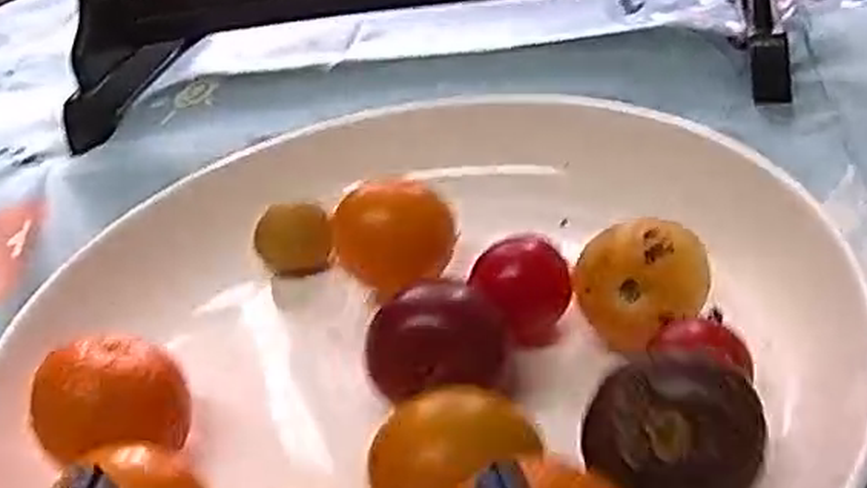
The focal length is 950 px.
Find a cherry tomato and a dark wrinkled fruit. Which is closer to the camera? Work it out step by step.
Cherry tomato: pixel (524, 275), depth ≈ 26.3 cm
Dark wrinkled fruit: pixel (677, 427), depth ≈ 18.8 cm
Comparison: 18.8 < 26.3
Closer: dark wrinkled fruit
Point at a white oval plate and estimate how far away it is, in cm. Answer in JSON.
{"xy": [267, 350], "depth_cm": 30.4}
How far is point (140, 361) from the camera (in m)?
0.255
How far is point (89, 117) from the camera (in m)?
0.492
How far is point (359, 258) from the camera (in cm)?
29.1
